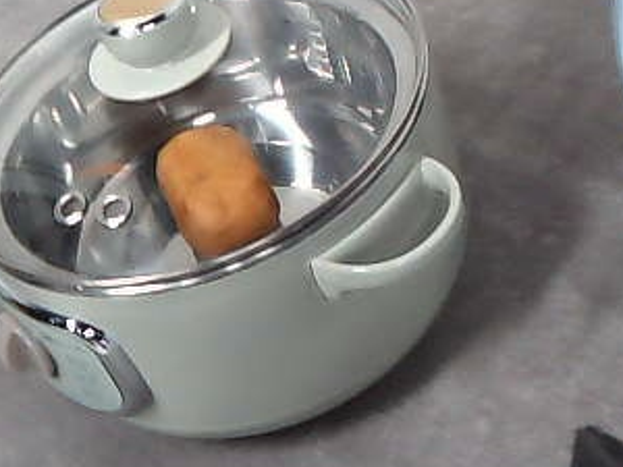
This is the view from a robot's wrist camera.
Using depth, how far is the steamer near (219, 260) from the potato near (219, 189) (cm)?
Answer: Roughly 9.7 cm.
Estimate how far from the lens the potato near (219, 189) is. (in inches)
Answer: Roughly 18.3 in.
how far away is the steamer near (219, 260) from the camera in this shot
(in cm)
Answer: Roughly 37.5 cm.
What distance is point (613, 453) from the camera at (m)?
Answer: Roughly 0.107 m.
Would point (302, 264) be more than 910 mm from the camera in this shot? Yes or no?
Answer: No.
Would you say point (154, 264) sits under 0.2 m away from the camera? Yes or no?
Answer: No.
